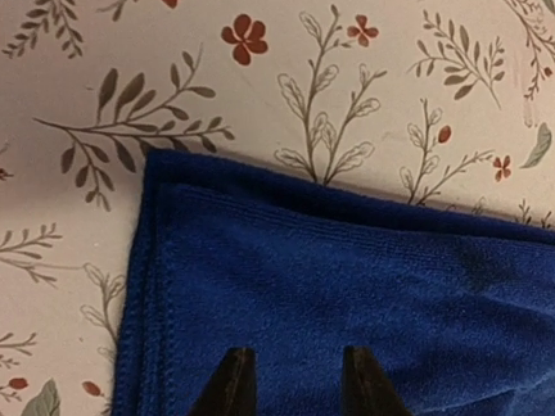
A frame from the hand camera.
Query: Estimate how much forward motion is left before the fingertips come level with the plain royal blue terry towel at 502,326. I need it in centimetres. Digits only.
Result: 6.5
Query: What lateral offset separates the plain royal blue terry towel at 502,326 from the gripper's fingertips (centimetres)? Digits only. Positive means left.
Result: -9.8
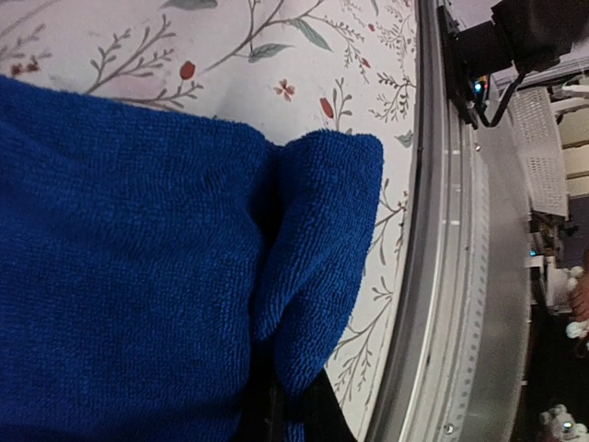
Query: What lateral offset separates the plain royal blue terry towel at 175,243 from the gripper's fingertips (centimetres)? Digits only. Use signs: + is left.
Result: +2.9
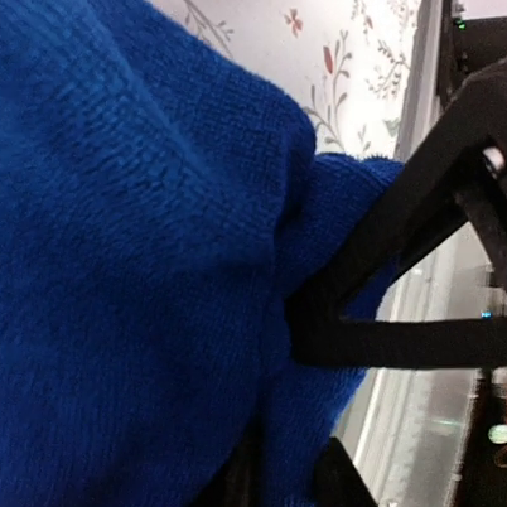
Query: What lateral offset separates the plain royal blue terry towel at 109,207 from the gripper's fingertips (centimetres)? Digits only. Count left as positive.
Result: +2.8
